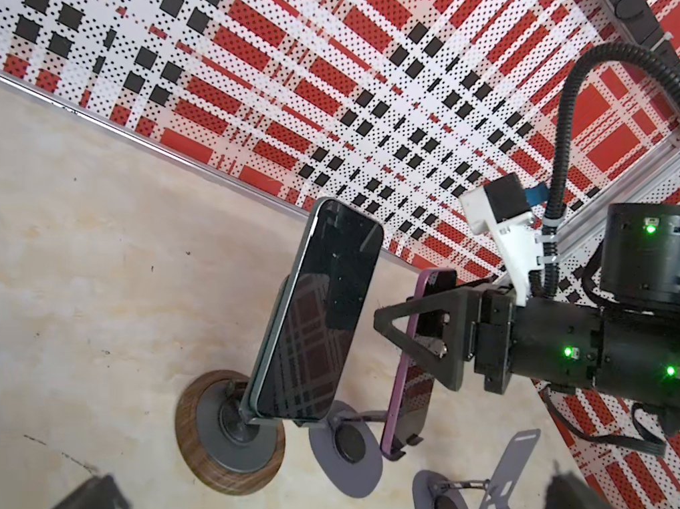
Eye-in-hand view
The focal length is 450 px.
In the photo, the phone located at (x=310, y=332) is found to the left of the gripper.
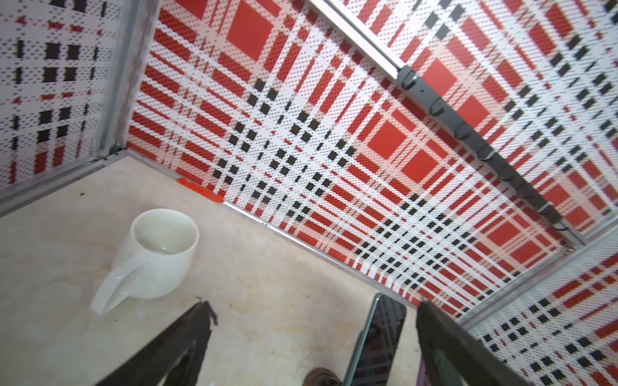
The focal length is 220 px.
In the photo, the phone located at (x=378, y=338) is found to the right of the gripper.
